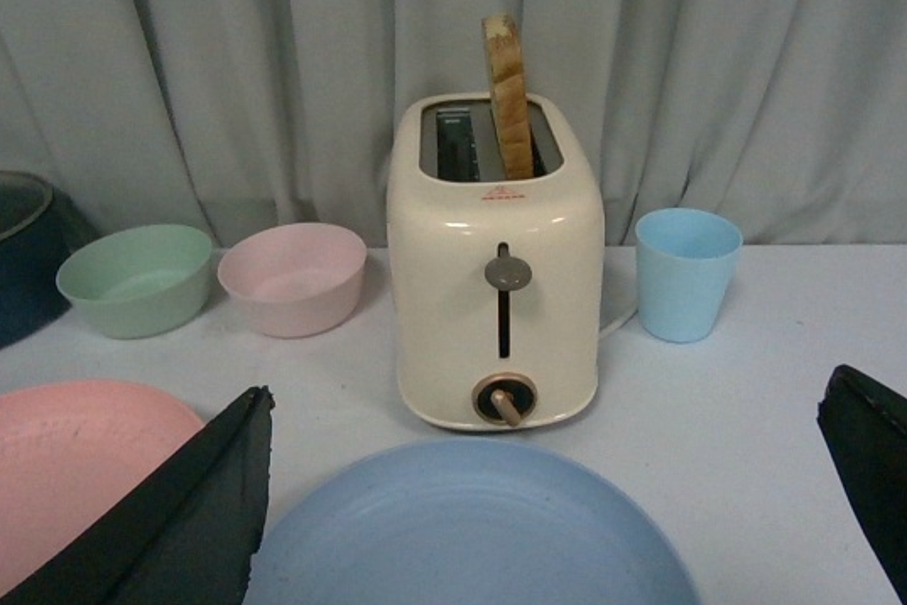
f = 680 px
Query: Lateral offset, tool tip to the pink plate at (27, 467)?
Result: 0.276 m left
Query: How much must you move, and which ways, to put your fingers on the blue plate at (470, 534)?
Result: 0.006 m left, 0.251 m down, 0.159 m forward
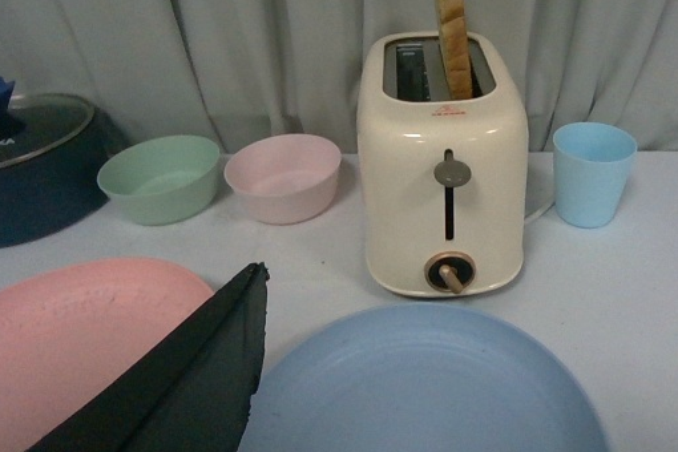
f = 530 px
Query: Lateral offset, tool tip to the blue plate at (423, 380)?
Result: 0.006 m left
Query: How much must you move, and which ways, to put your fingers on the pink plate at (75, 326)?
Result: 0.276 m left, 0.255 m down, 0.206 m forward
